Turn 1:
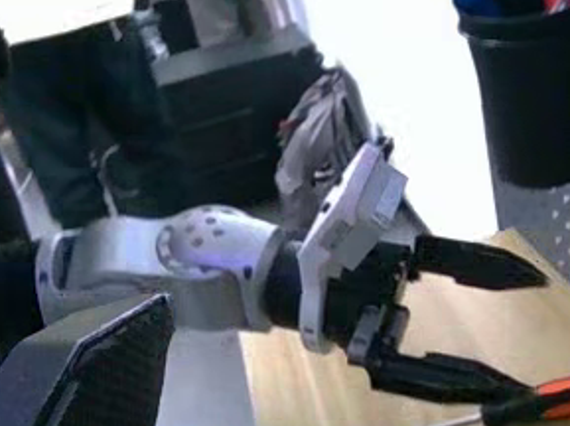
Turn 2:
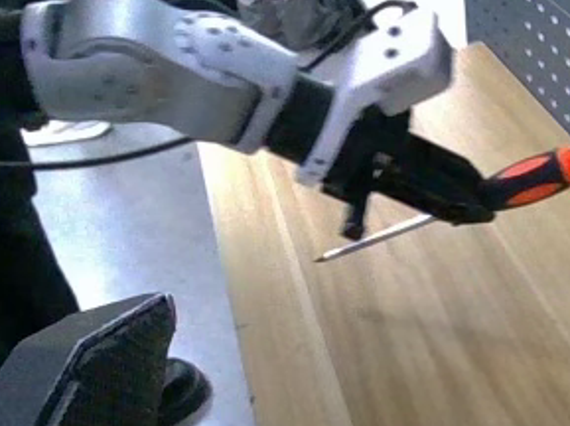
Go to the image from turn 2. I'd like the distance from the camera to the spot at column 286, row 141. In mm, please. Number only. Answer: 414
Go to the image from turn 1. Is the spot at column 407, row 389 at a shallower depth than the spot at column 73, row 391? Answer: no
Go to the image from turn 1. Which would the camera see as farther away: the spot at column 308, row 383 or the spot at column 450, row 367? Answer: spot at column 308, row 383
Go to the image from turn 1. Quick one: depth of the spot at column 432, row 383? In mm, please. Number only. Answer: 388
